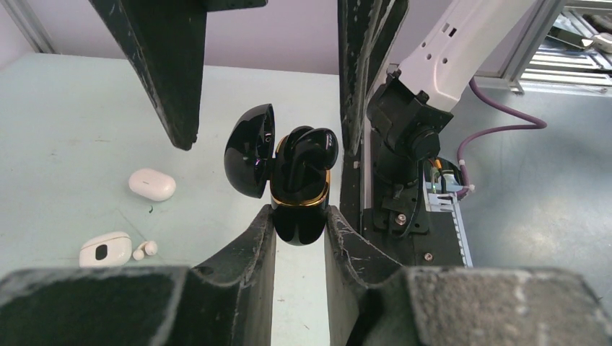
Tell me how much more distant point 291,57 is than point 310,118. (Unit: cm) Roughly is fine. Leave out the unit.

13

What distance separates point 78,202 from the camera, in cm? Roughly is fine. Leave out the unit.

42

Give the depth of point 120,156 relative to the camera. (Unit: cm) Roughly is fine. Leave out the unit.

48

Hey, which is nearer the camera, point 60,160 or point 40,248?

point 40,248

